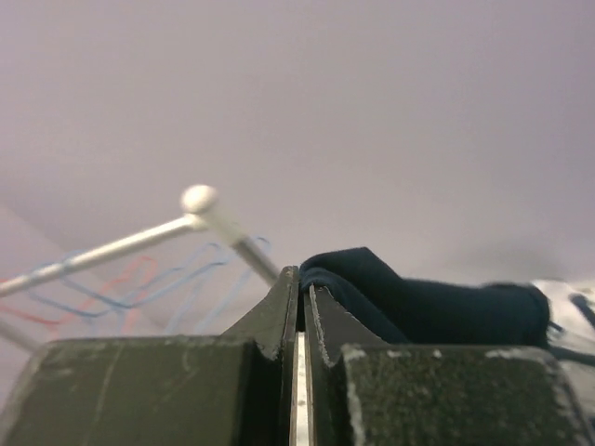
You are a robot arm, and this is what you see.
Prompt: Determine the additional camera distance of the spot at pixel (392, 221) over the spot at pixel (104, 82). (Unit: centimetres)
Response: 11.5 cm

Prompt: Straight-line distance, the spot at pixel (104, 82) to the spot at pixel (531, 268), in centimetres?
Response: 81.2 cm

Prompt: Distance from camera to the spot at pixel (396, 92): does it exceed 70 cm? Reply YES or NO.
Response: NO

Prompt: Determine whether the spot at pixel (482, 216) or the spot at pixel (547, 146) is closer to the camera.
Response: the spot at pixel (547, 146)

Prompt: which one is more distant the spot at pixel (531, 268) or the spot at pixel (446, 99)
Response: the spot at pixel (531, 268)

